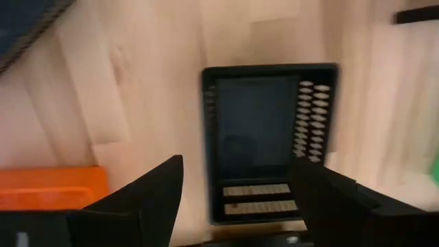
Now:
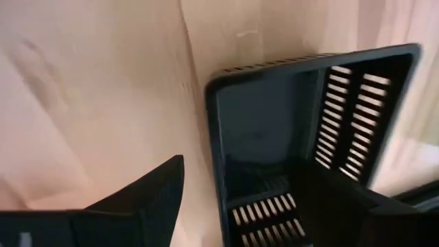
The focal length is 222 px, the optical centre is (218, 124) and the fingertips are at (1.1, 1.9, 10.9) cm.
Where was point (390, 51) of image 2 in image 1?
[317, 66]
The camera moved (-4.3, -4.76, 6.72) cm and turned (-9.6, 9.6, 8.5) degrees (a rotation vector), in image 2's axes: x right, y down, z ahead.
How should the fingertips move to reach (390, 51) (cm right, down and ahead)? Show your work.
In image 1: (317, 66)
Lens distortion: small
Without the rotation = (317, 66) rotated by (9.6, -9.6, -8.5) degrees = (268, 17)
Parallax in x = 268 - 390 = -122 px
Pixels from centre = 268 - 218 = 50 px
Depth = (focal length * move right - pixels from centre * move ahead) / parallax = (222 * (-4.3) - 50 * 6.72) / (-122) = (-954.6 - 336) / (-122) = -1290.6 / (-122) = 10.6 cm
Right of the camera = (x - centre x) * depth / focal length = (390 - 218) * 10.6 / 222 = 8.2 cm
Down from the camera = (y - centre y) * depth / focal length = (51 - 124) * 10.6 / 222 = -3.5 cm
Offset = (right, down, depth) - fingertips = (8.2, -3.5, 10.6) - (1.1, 1.9, 10.9) = (7.1, -5.4, -0.3) cm
Between the fingers? no
